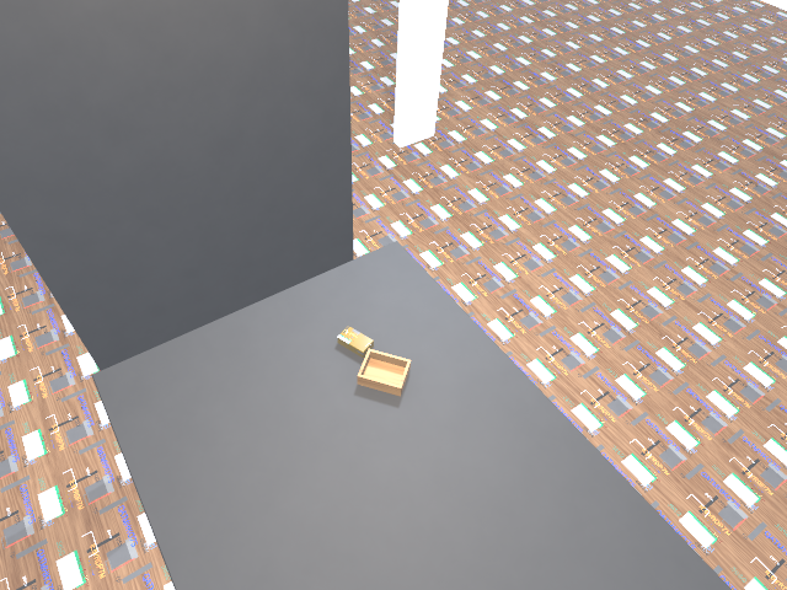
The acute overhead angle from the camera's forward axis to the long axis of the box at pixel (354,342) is 58 deg.
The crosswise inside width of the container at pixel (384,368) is 0.05 m.
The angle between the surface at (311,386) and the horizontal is 0 deg.
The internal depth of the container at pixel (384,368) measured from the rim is 0.02 m.
